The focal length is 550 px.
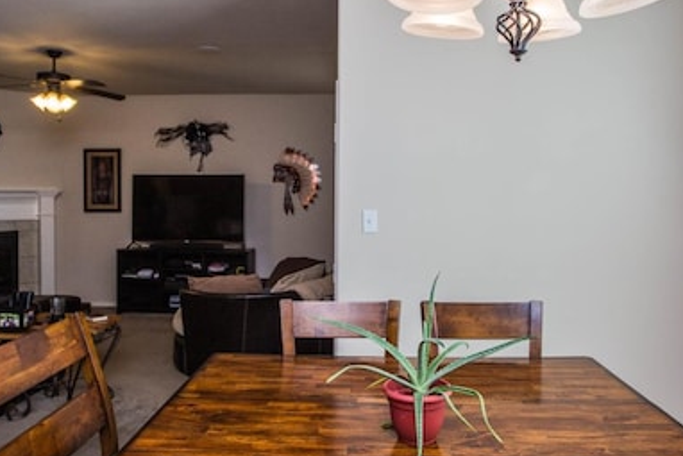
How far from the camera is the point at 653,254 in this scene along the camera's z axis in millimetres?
2729

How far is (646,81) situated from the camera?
267 cm

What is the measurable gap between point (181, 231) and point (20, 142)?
209cm

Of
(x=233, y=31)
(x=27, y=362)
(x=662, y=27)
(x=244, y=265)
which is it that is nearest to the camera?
(x=27, y=362)

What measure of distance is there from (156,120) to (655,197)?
546 cm

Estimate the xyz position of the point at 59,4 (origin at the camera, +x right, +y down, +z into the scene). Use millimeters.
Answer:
(-1762, -1404, 3436)

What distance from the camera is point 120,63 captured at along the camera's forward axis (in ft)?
16.4

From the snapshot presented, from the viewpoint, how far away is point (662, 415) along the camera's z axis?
1.32 m

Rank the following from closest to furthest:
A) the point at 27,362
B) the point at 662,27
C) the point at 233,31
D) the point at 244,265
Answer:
the point at 27,362 → the point at 662,27 → the point at 233,31 → the point at 244,265

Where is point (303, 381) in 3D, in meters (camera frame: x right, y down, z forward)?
(-0.11, 0.42, 1.56)

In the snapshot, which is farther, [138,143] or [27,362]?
[138,143]

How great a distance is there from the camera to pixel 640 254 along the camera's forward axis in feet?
8.96

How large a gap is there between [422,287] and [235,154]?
14.1ft

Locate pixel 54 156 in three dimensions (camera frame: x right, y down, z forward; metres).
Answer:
(-3.36, -0.85, 6.50)

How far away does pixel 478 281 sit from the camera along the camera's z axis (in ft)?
9.03

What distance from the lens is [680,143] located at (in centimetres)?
268

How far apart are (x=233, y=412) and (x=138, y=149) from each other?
5806 mm

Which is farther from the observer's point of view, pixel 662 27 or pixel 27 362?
pixel 662 27

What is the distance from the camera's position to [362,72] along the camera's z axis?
269 centimetres

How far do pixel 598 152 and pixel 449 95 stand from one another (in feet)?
2.58

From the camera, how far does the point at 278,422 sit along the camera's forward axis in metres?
1.28

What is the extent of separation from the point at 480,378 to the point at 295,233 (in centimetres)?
504

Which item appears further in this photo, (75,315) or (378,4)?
(378,4)
